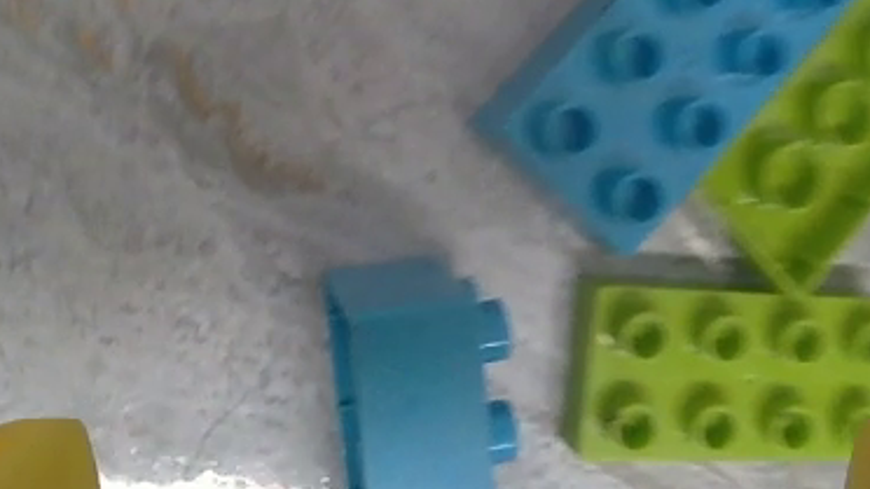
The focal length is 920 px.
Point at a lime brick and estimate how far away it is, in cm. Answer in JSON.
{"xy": [688, 375], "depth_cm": 16.5}
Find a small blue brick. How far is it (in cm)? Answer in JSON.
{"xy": [616, 118], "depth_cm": 14.9}
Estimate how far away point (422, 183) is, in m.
0.161
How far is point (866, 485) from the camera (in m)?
0.088
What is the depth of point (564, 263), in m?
0.168
